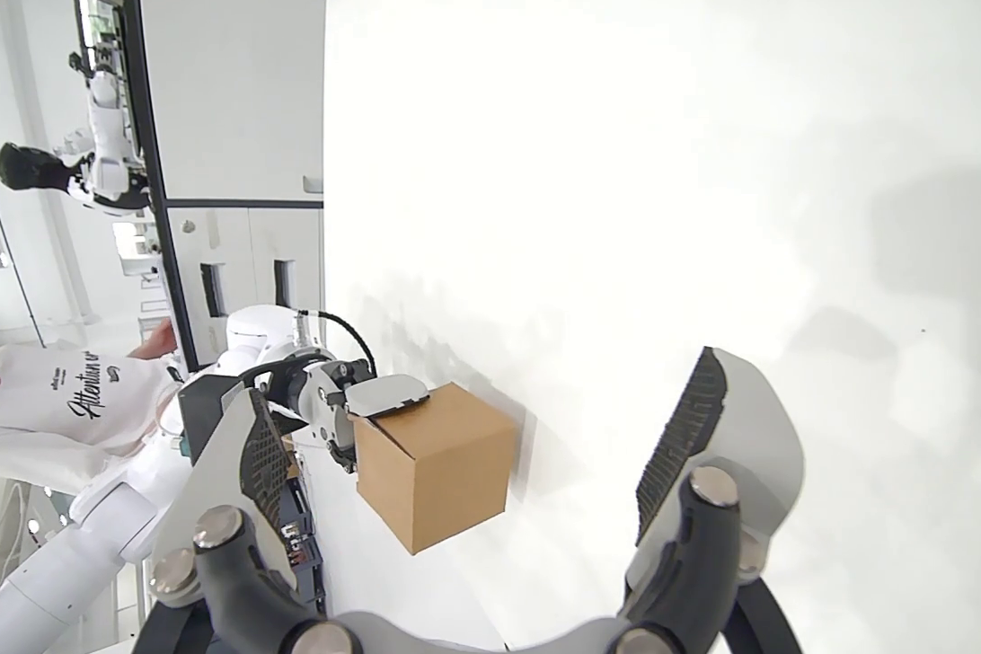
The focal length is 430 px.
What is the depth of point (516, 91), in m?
0.273
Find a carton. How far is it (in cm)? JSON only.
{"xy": [437, 465], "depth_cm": 27.1}
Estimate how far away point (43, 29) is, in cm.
416.4
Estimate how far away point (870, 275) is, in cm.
14.4
